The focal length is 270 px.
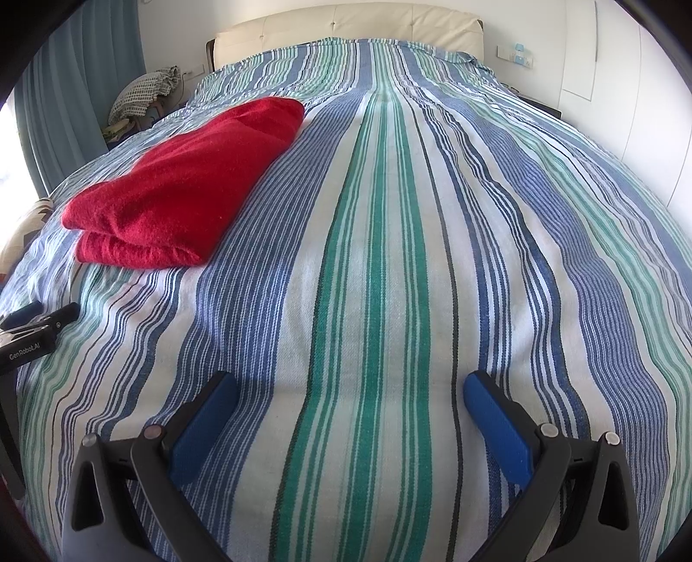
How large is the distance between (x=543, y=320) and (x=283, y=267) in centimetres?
12.9

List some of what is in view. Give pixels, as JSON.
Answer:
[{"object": "cream padded headboard", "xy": [346, 26]}]

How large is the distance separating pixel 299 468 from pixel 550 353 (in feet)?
0.382

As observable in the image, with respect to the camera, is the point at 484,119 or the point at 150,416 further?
the point at 484,119

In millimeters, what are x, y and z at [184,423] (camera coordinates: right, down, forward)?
(-50, 39, 64)

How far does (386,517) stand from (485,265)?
0.117 metres

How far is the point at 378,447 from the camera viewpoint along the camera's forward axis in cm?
8.3

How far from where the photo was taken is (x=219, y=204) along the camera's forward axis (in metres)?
0.146

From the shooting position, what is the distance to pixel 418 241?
130 millimetres

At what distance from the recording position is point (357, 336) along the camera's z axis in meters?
0.106

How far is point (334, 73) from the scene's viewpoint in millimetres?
807

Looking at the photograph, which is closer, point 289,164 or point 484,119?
point 289,164

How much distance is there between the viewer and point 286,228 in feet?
0.473

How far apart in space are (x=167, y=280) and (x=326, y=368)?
0.365 feet

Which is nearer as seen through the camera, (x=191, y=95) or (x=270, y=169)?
(x=270, y=169)

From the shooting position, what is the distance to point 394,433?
3.37 inches

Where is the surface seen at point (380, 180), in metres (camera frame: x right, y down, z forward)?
(0.022, -0.080, 0.170)

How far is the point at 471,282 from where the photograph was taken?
0.115 metres
